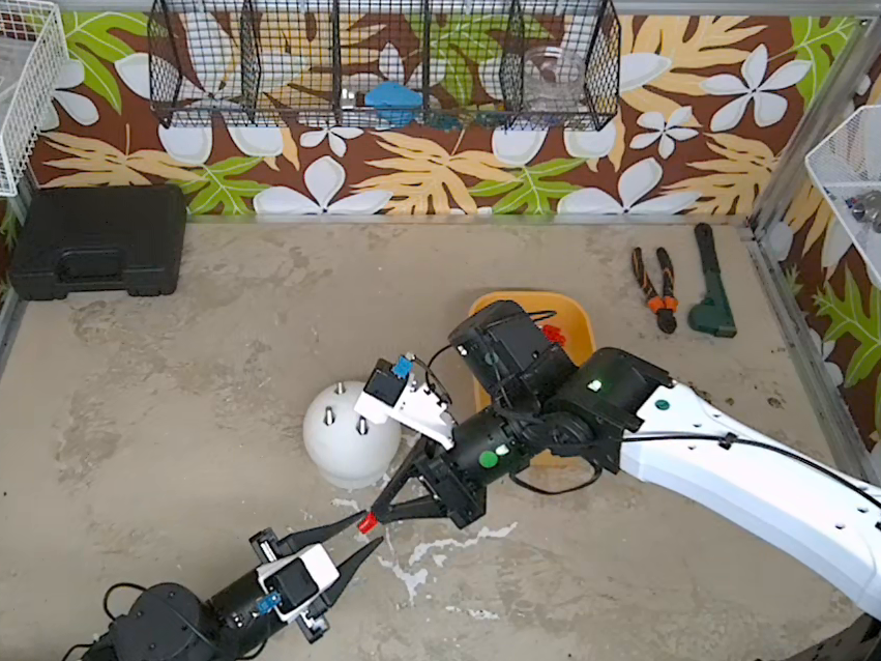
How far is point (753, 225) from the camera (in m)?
1.256
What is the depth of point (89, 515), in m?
0.920
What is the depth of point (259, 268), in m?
1.174
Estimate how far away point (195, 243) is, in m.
1.205
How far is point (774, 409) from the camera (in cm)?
101.6
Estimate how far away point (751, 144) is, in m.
1.146
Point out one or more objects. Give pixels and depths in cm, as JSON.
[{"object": "black plastic tool case", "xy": [108, 239], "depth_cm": 120.6}, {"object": "orange handled pliers", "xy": [665, 306], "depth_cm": 110.7}, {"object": "green pipe wrench", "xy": [713, 314], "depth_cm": 110.2}]
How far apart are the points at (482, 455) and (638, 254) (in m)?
0.658
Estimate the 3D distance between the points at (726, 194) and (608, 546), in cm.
64.1
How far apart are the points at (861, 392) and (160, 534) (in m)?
0.946
